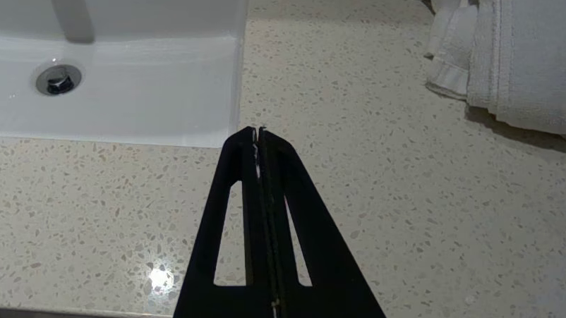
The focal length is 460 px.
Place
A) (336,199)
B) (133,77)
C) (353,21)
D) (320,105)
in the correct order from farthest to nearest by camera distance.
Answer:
1. (133,77)
2. (353,21)
3. (320,105)
4. (336,199)

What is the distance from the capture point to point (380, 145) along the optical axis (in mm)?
289

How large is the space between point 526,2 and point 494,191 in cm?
10.7

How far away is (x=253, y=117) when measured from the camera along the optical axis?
305 millimetres

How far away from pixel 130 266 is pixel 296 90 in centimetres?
17.2

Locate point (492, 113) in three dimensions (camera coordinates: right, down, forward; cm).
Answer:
(12.3, -2.7, 28.7)

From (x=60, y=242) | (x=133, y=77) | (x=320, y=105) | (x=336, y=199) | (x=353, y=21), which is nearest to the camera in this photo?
(x=60, y=242)

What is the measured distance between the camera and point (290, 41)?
36.2 centimetres

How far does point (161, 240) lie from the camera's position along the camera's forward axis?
0.220 metres

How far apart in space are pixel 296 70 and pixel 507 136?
0.143 meters

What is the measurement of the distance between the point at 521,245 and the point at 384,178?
0.075 m

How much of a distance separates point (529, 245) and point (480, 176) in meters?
0.046

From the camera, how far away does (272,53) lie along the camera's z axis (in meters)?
0.352

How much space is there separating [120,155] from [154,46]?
0.333 meters

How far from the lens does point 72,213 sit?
0.744ft

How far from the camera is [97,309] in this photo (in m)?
0.194

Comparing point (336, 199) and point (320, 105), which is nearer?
point (336, 199)

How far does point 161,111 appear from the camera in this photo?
1.595 ft

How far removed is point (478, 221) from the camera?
254mm

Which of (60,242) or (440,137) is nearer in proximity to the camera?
(60,242)

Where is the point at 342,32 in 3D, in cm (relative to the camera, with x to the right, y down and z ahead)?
(4.6, -10.1, 37.2)

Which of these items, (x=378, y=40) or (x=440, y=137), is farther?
(x=378, y=40)

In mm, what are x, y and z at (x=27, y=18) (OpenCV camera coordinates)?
(-324, -179, 540)
